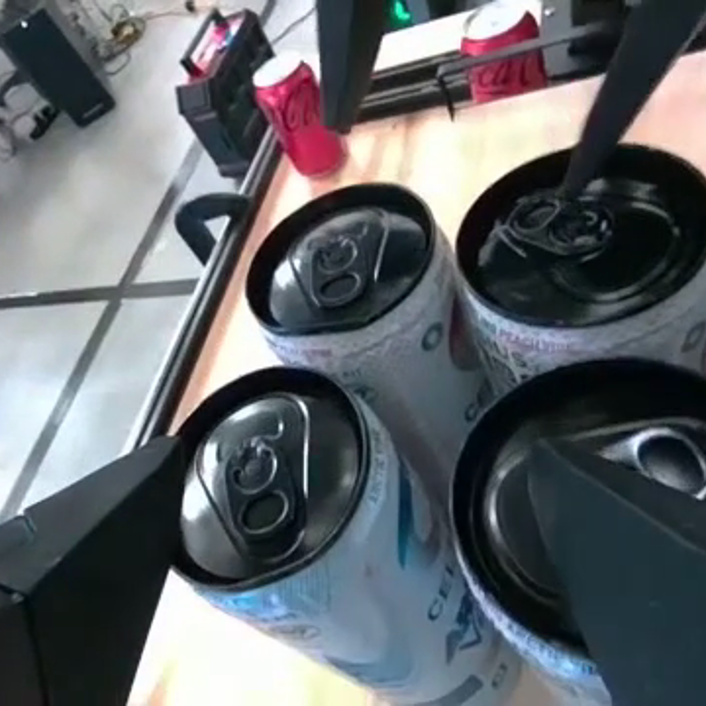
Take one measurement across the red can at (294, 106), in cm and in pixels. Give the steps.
Actual size ≈ 13.2 cm
Edge pixels: (271, 59), (328, 173)
Apparent size = √((328 − 271)² + (173 − 59)²) = 127 px
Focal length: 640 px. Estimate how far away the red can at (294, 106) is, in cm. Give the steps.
Depth = focal length × actual size ÷ apparent size = 640 × 13.2 ÷ 127 = 66.5 cm
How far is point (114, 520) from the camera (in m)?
0.077
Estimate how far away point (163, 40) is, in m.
3.759
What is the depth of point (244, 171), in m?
2.363
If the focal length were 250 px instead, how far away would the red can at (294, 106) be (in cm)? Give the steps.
Depth = focal length × actual size ÷ apparent size = 250 × 13.2 ÷ 127 = 26.0 cm
